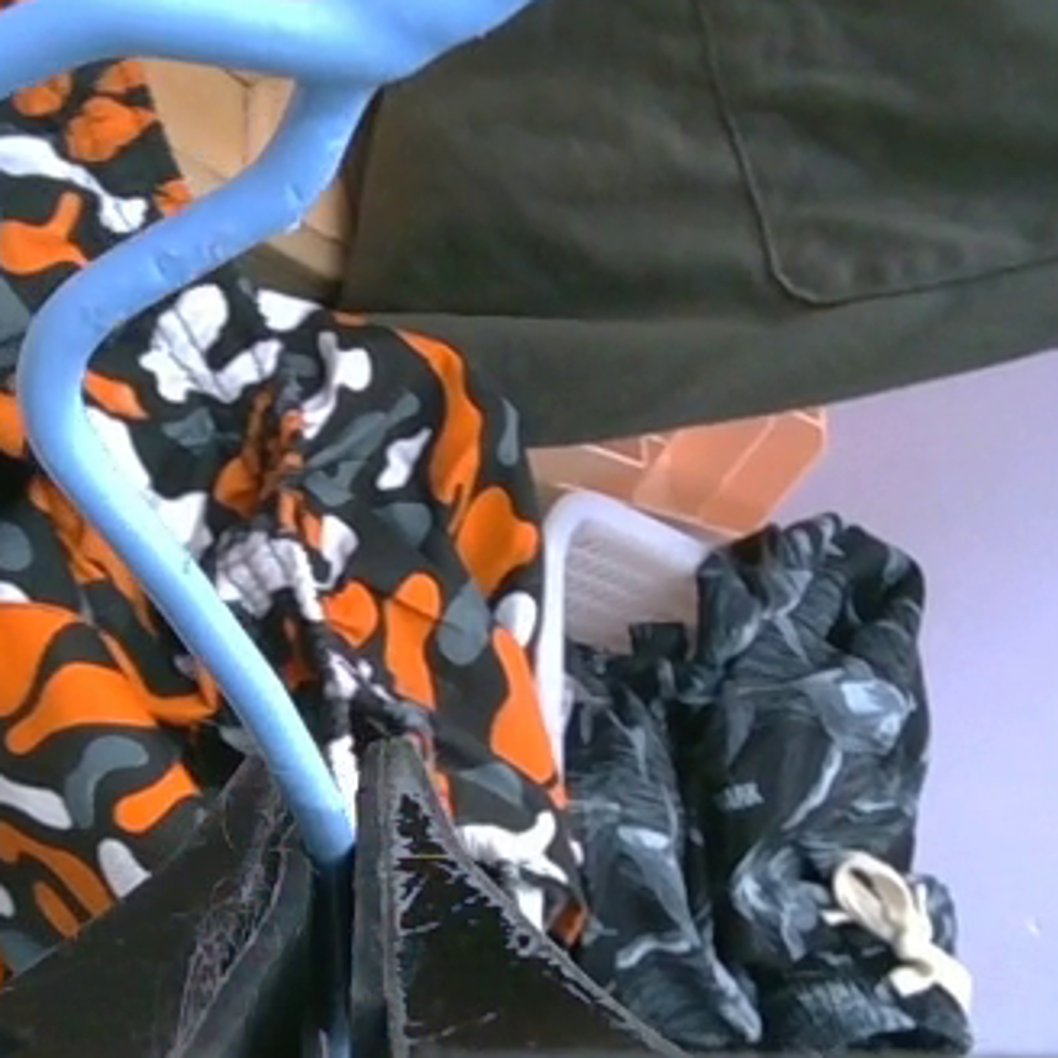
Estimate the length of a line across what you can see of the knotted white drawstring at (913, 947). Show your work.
Actual span ≈ 8.3 cm
Endpoints: (835, 866), (969, 1006)
Span in pixels = √((969 − 835)² + (1006 − 866)²) = 194 px
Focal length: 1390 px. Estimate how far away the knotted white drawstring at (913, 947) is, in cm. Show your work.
Depth = focal length × actual span ÷ span in pixels = 1390 × 8.3 ÷ 194 = 59.5 cm
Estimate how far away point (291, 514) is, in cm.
33.5
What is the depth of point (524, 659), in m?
0.401
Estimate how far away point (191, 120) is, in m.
0.520
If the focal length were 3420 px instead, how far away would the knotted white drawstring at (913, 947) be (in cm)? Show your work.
Depth = focal length × actual span ÷ span in pixels = 3420 × 8.3 ÷ 194 = 146.3 cm
